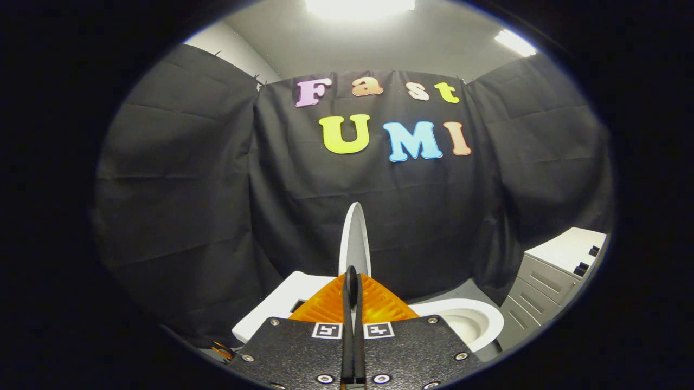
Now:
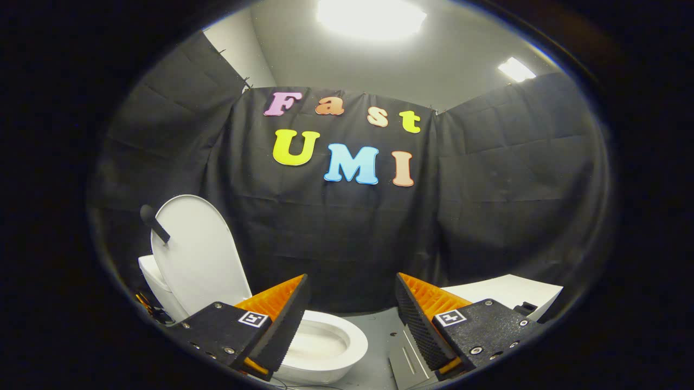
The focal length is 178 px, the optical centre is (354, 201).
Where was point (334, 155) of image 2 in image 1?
[393, 135]
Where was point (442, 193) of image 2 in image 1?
[499, 158]
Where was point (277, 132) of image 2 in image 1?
[321, 121]
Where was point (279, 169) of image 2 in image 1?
[338, 159]
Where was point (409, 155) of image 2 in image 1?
[459, 124]
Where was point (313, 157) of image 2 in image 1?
[371, 140]
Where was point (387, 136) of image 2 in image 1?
[433, 109]
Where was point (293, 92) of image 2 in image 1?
[319, 79]
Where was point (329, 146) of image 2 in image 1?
[384, 126]
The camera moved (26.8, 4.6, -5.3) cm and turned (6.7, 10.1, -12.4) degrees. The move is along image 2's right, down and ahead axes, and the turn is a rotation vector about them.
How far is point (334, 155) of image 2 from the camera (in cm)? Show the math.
Same point in image 1: (393, 135)
Lens distortion: too large to triangulate
Depth ≈ 115.8 cm
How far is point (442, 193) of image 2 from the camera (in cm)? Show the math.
Same point in image 1: (499, 158)
Lens distortion: too large to triangulate
Depth ≈ 117.7 cm
